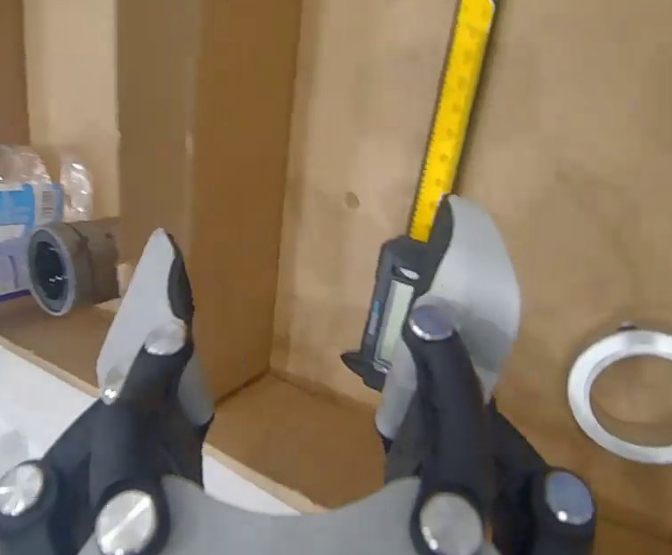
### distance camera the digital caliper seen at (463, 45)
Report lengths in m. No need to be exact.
roughly 0.16m

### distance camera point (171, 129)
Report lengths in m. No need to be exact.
roughly 0.21m

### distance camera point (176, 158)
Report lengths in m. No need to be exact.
roughly 0.22m

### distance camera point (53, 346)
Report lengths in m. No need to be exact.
roughly 0.26m

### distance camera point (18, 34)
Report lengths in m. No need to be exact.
roughly 0.29m

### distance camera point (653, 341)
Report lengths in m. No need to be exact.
roughly 0.15m

